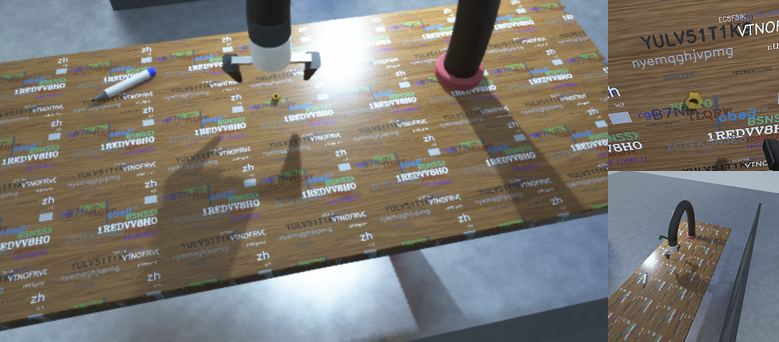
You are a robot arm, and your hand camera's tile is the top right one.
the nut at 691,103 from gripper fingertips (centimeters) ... 5
